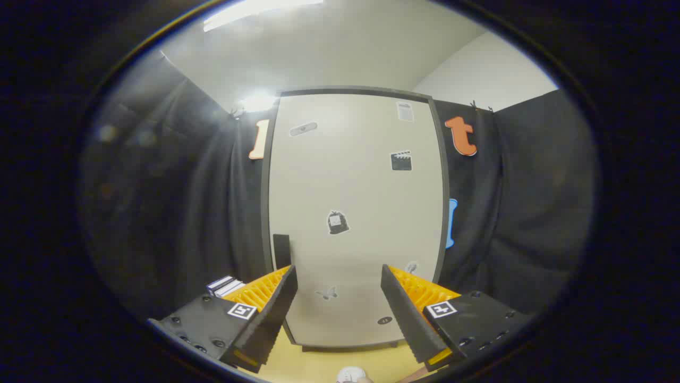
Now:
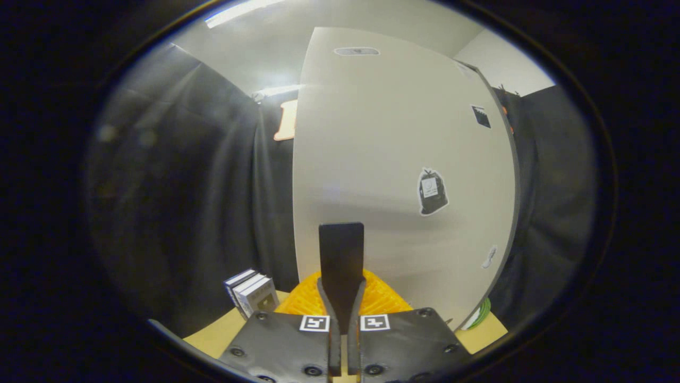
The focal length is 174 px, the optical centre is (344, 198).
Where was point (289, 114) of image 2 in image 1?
[263, 134]
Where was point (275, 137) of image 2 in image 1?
[250, 155]
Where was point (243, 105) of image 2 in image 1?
[223, 122]
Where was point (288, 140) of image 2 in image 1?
[260, 160]
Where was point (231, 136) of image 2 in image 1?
[211, 152]
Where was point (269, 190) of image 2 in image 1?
[243, 204]
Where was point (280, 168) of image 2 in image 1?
[253, 185]
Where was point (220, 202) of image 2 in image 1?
[200, 214]
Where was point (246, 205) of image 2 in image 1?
[223, 217]
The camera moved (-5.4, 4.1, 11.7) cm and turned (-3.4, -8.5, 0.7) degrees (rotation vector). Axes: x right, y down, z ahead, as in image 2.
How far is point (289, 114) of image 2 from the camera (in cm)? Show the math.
Match in image 1: (263, 134)
Lens distortion: too large to triangulate
Estimated depth ≈ 85.3 cm
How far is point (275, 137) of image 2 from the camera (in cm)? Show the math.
Match in image 1: (250, 155)
Lens distortion: too large to triangulate
Estimated depth ≈ 86.4 cm
